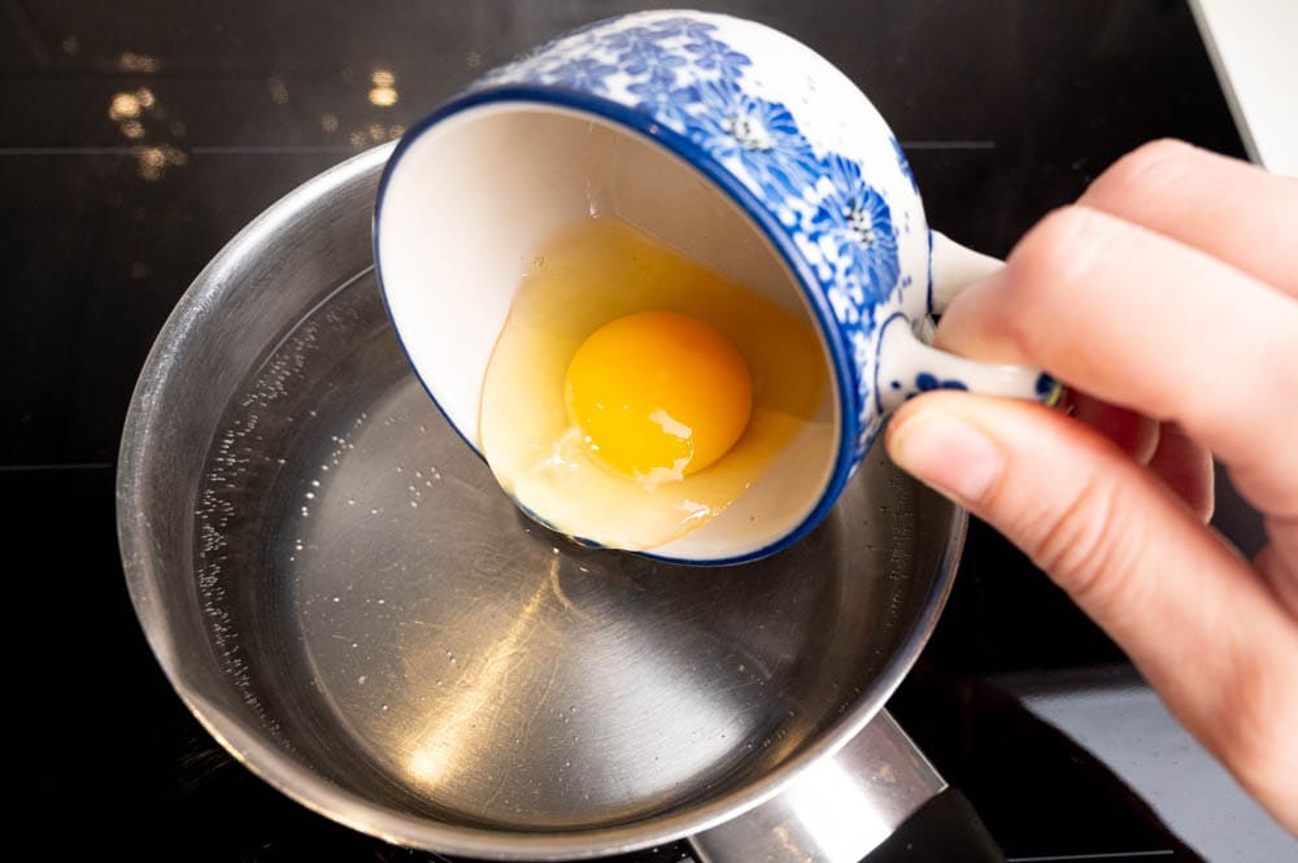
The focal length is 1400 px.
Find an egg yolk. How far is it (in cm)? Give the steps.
Location: (658, 395)
Edge pixels: (565, 392), (752, 399)
Apparent size = sqrt((752 - 565)^2 + (399 - 392)^2) = 187 px
Real size ≈ 3.4 cm
Distance = focal length * real size / apparent size = 1400 * 3.4 / 187 = 25.5 cm
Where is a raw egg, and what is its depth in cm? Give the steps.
Location: (640, 387)
Edge pixels: (482, 410), (822, 364)
Apparent size = sqrt((822 - 482)^2 + (410 - 364)^2) = 343 px
Real size ≈ 6.4 cm
Distance = focal length * real size / apparent size = 1400 * 6.4 / 343 = 26.1 cm
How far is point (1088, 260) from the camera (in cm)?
17.8
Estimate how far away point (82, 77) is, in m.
0.335
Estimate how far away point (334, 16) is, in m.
0.348
